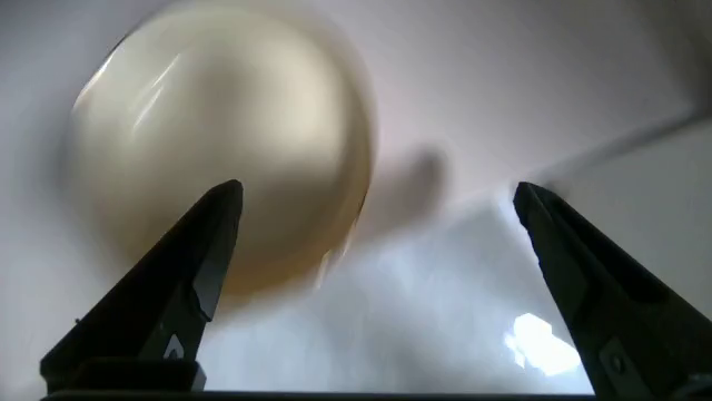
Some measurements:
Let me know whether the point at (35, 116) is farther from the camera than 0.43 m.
No.

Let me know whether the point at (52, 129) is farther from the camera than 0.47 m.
No.

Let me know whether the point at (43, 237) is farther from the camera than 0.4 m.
No.

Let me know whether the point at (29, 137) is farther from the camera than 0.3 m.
No.

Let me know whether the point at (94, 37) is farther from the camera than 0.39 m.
No.

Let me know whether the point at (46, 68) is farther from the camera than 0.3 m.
No.

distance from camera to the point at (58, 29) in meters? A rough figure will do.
0.21 m, roughly.

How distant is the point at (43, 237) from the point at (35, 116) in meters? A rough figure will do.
About 0.07 m.

